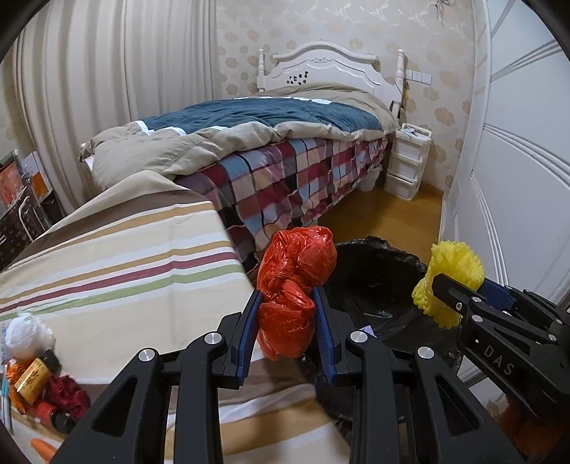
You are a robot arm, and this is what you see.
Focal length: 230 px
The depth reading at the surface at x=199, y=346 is 6.9 centimetres.
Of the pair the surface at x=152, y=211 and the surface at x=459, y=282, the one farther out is the surface at x=152, y=211.
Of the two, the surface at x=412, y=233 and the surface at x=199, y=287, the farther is the surface at x=412, y=233.
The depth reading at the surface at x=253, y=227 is 63.0 centimetres.
